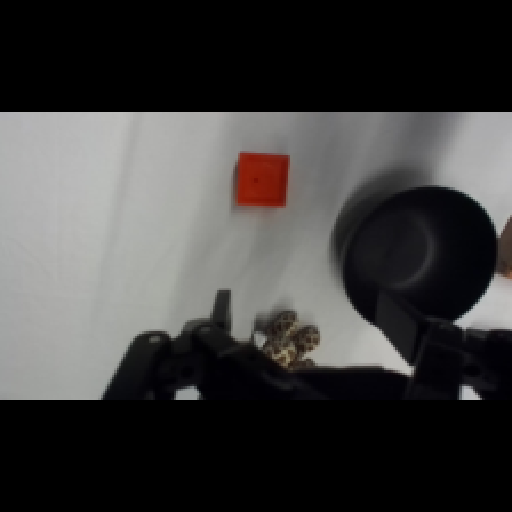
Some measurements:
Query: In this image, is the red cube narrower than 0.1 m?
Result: yes
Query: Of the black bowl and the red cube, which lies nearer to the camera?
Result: the red cube
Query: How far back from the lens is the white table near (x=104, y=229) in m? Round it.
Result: 0.37 m
